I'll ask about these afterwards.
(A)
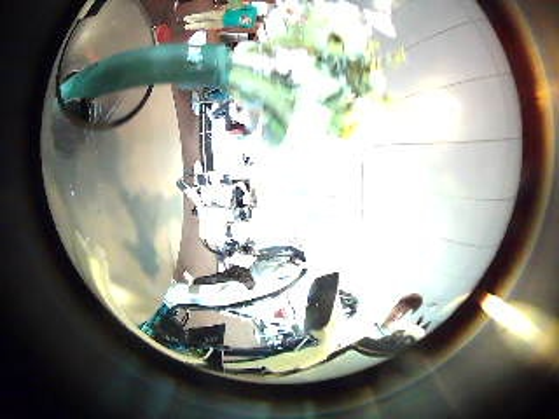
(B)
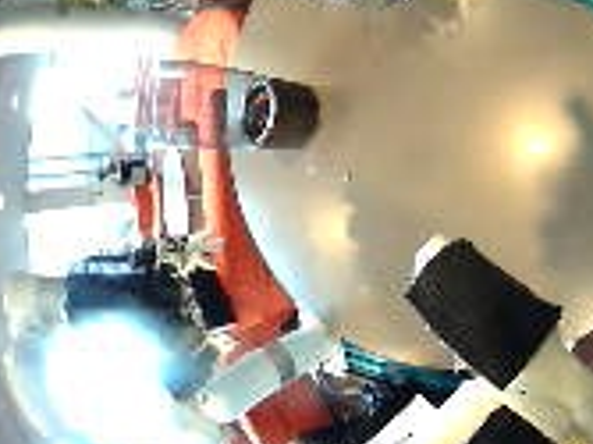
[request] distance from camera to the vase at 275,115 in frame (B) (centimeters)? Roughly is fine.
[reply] 39
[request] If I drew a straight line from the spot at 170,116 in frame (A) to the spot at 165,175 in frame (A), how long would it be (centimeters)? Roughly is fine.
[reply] 27
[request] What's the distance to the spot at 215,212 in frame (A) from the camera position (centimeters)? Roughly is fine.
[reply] 27
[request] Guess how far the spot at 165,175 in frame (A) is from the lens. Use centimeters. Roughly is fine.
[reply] 40
